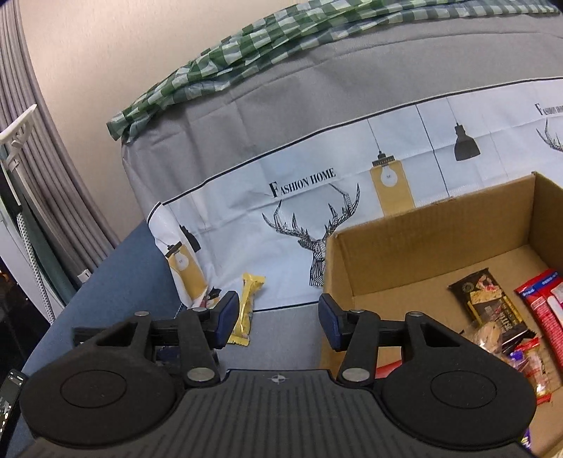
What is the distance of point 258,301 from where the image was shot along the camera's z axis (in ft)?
1.399

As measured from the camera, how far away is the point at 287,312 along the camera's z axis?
0.383 metres

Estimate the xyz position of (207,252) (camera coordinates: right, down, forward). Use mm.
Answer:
(-148, 33, 543)

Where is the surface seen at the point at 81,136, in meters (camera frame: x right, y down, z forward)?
(-0.692, -0.353, 0.693)

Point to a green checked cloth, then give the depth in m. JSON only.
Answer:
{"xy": [281, 45], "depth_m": 0.393}

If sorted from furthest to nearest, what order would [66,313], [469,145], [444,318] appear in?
1. [469,145]
2. [66,313]
3. [444,318]

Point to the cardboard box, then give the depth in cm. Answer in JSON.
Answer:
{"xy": [422, 232], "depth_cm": 25.3}

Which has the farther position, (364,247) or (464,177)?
(464,177)

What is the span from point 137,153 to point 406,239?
0.524 metres

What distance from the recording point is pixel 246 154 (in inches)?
18.82

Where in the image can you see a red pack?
[547,307]

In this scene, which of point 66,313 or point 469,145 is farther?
point 469,145

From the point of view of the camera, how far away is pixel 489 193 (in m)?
0.212

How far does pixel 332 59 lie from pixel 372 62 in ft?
0.240

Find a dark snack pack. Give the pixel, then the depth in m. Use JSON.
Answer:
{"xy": [487, 299], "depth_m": 0.199}

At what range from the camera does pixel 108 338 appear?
0.226 ft

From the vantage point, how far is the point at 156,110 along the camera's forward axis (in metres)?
0.457

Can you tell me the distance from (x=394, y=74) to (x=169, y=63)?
580 mm

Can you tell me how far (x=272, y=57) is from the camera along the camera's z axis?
1.331ft

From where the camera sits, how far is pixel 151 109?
17.84 inches

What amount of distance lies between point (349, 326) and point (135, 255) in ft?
1.460
